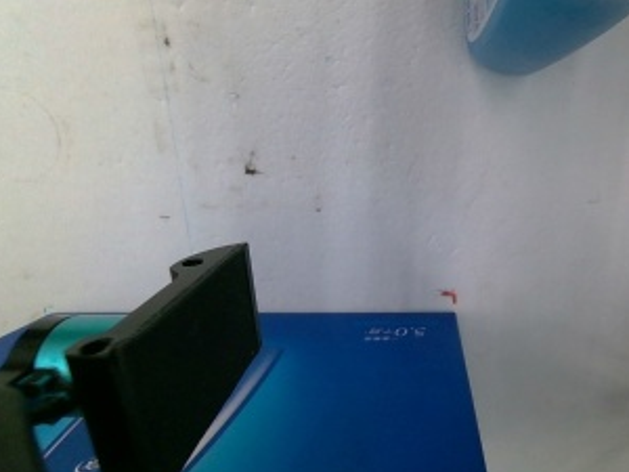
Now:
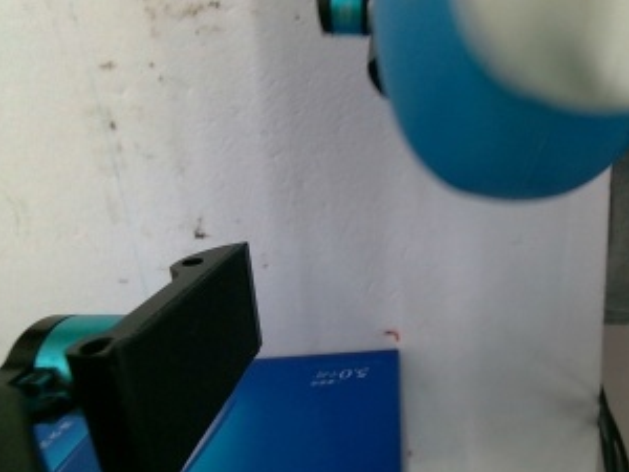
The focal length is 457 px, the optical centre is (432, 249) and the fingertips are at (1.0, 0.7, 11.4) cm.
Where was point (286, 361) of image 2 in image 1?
[335, 317]
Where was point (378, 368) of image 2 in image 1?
[435, 329]
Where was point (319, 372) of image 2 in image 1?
[373, 328]
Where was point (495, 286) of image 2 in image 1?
[566, 250]
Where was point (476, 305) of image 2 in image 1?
[543, 270]
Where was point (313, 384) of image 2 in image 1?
[366, 340]
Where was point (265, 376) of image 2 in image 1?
[314, 330]
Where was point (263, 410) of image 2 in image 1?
[308, 368]
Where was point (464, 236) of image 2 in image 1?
[537, 190]
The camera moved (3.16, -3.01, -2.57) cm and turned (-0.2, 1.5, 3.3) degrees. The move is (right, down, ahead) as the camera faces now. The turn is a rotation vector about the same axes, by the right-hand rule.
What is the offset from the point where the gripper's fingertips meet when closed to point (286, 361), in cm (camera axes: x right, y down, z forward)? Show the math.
Same point in image 1: (335, 317)
Lens distortion: small
With the camera's turn undone = (335, 317) rotated by (0.2, -1.5, -3.3) degrees = (327, 322)
Shift in x = 327 - 286 = 41 px
Pixels from centre = 327 - 432 = -105 px
Depth = (focal length × move right - pixels from centre × move ahead) / shift = (457 × 3.16 - (-105) × (-2.57)) / 41 = (1444.12 - 269.85) / 41 = 1174.27 / 41 = 28.6 cm
Right of the camera = (x - centre x) × depth / focal length = (286 - 432) × 28.6 / 457 = -9.1 cm
Down from the camera = (y - centre y) × depth / focal length = (361 - 249) × 28.6 / 457 = 7.0 cm
From the fingertips = (right, down, depth) - fingertips = (-9.1, 7.0, 28.6) - (1.0, 0.7, 11.4) = (-10.1, 6.3, 17.2) cm
If I closed now, would that point be between the fingertips? no
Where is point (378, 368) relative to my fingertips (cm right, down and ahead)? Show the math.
Same point in image 1: (435, 329)
Lens distortion: small
With the camera's turn undone = (435, 329) rotated by (0.2, -1.5, -3.3) degrees = (428, 327)
Shift in x = 428 - 378 = 50 px
Pixels from centre = 428 - 432 = -4 px
Depth = (focal length × move right - pixels from centre × move ahead) / shift = (457 × 3.16 - (-4) × (-2.57)) / 50 = (1444.12 - 10.28) / 50 = 1433.84 / 50 = 28.7 cm
Right of the camera = (x - centre x) × depth / focal length = (378 - 432) × 28.7 / 457 = -3.4 cm
Down from the camera = (y - centre y) × depth / focal length = (368 - 249) × 28.7 / 457 = 7.5 cm
From the fingertips = (right, down, depth) - fingertips = (-3.4, 7.5, 28.7) - (1.0, 0.7, 11.4) = (-4.4, 6.8, 17.3) cm
If I closed now, would that point be between the fingertips? no
